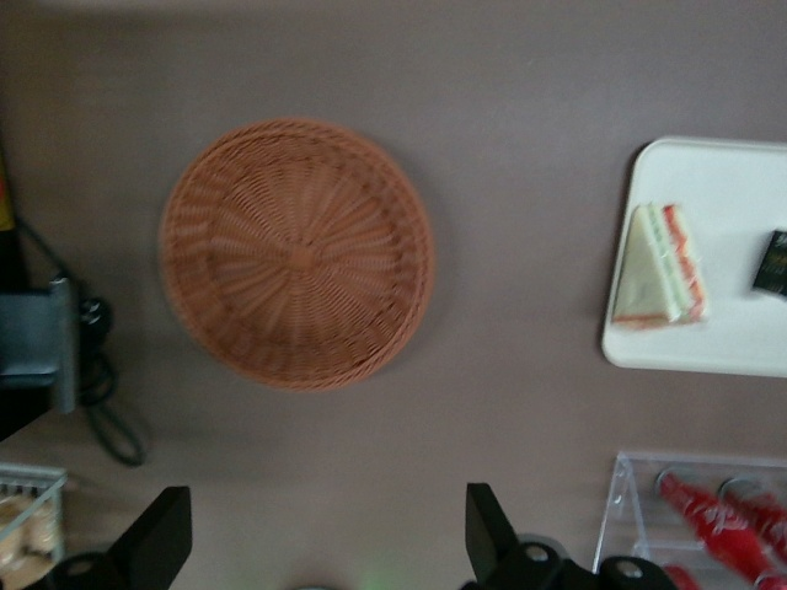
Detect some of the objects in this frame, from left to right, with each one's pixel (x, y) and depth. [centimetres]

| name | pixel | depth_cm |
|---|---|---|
| round wicker basket | [296, 252] | 54.9 |
| clear plastic bin | [637, 521] | 64.0 |
| wrapped sandwich | [660, 284] | 53.3 |
| red coca-cola bottle | [716, 524] | 54.0 |
| white tray | [732, 194] | 53.7 |
| red coca-cola bottle | [754, 502] | 59.9 |

